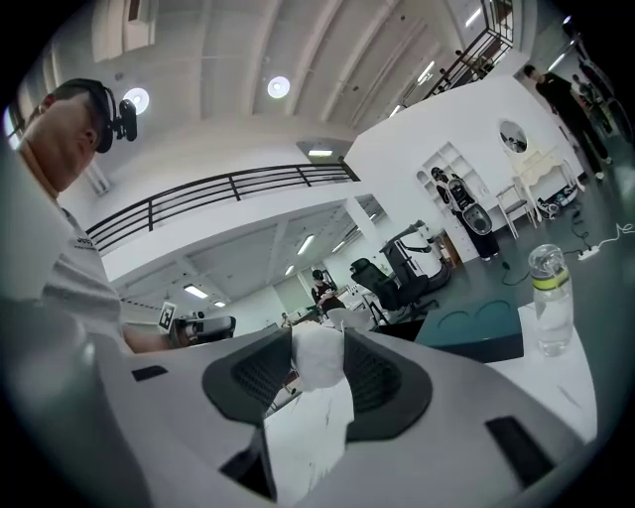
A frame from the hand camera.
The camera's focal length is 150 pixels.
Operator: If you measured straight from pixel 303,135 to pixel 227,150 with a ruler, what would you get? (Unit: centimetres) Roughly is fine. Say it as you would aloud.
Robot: Two hundred twenty-four centimetres.
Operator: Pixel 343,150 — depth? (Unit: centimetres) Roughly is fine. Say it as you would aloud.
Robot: Five hundred fifty-five centimetres.
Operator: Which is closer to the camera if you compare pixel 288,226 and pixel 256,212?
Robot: Pixel 256,212.
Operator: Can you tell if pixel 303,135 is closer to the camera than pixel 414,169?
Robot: No.
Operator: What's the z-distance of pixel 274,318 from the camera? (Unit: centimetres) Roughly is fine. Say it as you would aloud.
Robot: Six hundred two centimetres.
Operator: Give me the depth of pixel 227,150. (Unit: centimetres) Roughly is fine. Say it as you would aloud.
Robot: Two hundred seventy-three centimetres.
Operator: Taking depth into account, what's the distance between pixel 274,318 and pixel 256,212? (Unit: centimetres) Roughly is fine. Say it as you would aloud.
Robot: Five hundred twenty-three centimetres.
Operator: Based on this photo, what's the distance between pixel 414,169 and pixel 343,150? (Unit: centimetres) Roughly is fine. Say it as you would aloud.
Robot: Four hundred twenty-one centimetres.
